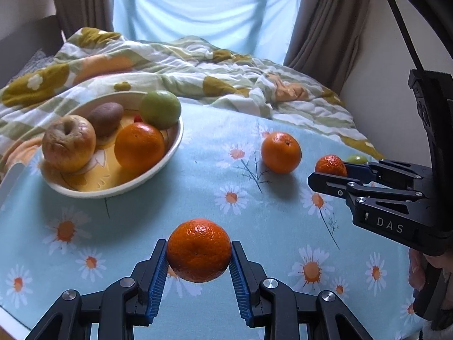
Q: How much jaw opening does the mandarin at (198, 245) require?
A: 3.4 cm
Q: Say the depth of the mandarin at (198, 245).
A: 9.6 cm
